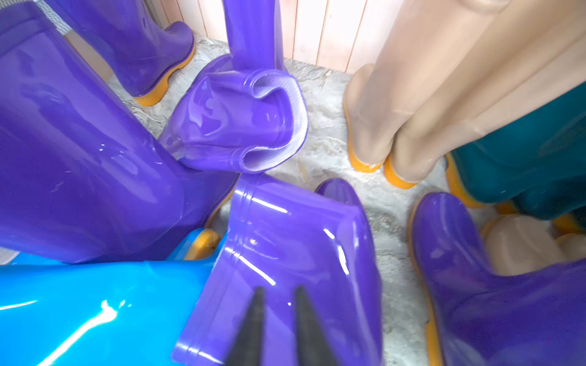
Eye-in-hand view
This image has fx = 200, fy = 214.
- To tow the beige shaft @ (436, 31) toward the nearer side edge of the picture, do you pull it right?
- Yes.
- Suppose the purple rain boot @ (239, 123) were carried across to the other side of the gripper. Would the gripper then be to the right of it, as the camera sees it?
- No.
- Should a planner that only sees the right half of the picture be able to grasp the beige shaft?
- Yes.
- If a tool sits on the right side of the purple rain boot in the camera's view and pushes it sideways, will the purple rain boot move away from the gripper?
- Yes.
